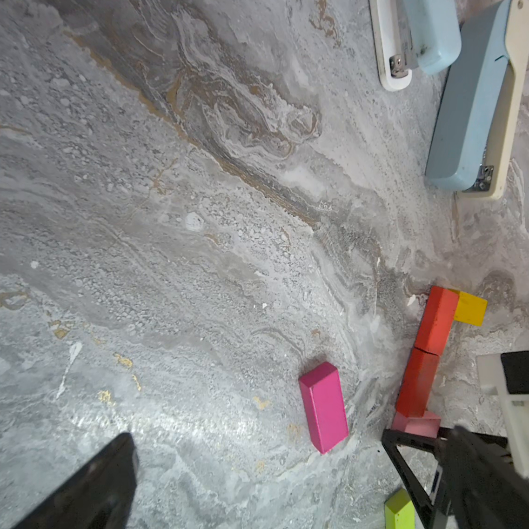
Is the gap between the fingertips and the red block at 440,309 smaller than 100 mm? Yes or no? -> no
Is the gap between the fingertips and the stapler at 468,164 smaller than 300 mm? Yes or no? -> yes
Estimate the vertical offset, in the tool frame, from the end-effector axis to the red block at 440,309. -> 80 mm down
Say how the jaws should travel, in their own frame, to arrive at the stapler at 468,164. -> 143 mm right; 42 mm up; 198 mm forward
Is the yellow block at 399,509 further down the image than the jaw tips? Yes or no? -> yes
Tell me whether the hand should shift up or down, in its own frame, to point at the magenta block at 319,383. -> down
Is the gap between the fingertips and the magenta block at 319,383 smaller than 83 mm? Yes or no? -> no
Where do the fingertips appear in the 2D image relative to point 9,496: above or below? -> above
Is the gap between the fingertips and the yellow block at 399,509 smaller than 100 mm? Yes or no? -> no
